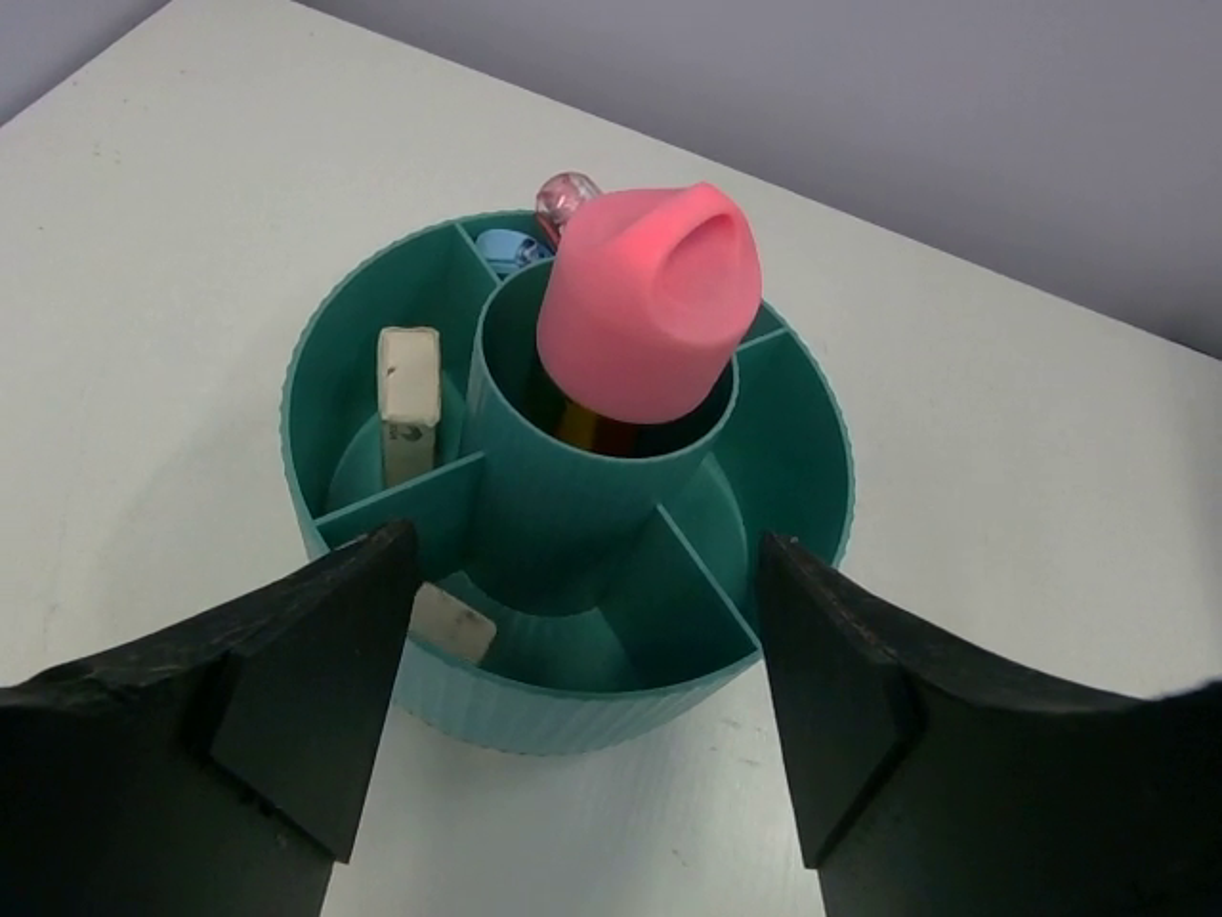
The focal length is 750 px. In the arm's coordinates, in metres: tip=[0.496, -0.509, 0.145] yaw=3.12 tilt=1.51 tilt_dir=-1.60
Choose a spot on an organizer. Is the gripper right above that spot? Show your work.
Organizer: at (608, 568)
Spot straight below the gripper: (517, 719)
Gap right in the picture: about 0.016 m
Gap up in the picture: about 0.024 m
Picture right, in the arm's axes = (cos(yaw), sin(yaw)) = (cos(3.12), sin(3.12)) = (-1.000, 0.022)
Picture up, in the arm's axes = (-sin(yaw), cos(yaw)) = (-0.022, -1.000)
Move = gap right * picture right + gap up * picture up = 0.016 * (-1.000, 0.022) + 0.024 * (-0.022, -1.000) = (-0.017, -0.024) m
Target = tip + move = (0.496, -0.509) + (-0.017, -0.024) = (0.479, -0.533) m
Length of the move = sqrt((-0.017)^2 + (-0.024)^2) = 0.029 m
Lined up (within 0.02 m)? 0.029 >= 0.02, so no
